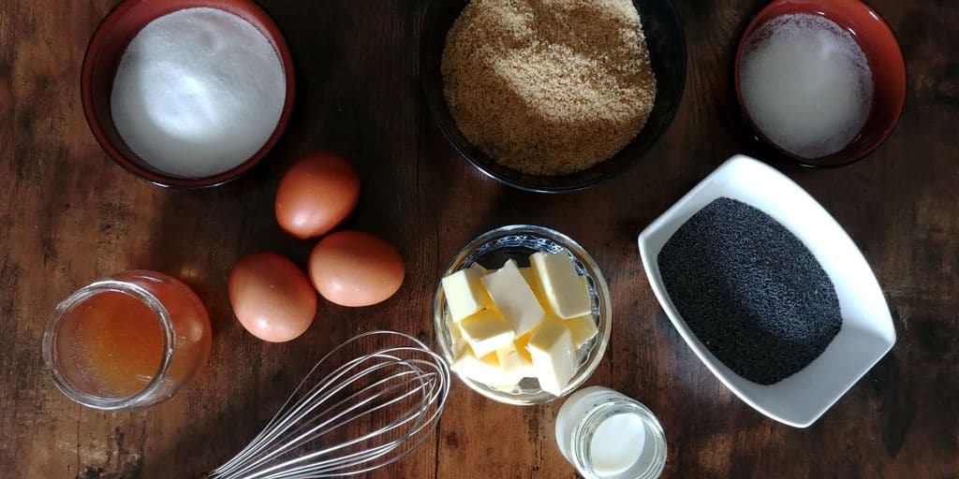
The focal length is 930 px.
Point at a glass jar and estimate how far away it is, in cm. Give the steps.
Position in the image: (125, 341)
Edges: (47, 363), (208, 317)
Span in the image = √((208 - 47)² + (363 - 317)²) = 167 px
Real span ≈ 9.6 cm
Depth = focal length × real span / span in the image = 930 × 9.6 / 167 = 53.5 cm
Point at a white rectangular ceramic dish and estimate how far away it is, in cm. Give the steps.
Position in the image: (833, 258)
Edges: (714, 172), (848, 389)
Span in the image = √((848 - 714)² + (389 - 172)²) = 255 px
Real span ≈ 15.5 cm
Depth = focal length × real span / span in the image = 930 × 15.5 / 255 = 56.5 cm
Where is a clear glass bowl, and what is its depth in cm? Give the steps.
Position in the image: (521, 253)
Edges: (497, 228), (565, 395)
Span in the image = √((565 - 497)² + (395 - 228)²) = 180 px
Real span ≈ 10.9 cm
Depth = focal length × real span / span in the image = 930 × 10.9 / 180 = 56.3 cm
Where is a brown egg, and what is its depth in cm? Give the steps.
Position in the image: (356, 268)
Edges: (310, 263), (404, 273)
Span in the image = √((404 - 310)² + (273 - 263)²) = 95 px
Real span ≈ 5.5 cm
Depth = focal length × real span / span in the image = 930 × 5.5 / 95 = 53.8 cm
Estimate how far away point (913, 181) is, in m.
0.604
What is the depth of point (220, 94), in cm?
55.0
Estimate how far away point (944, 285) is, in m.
0.602
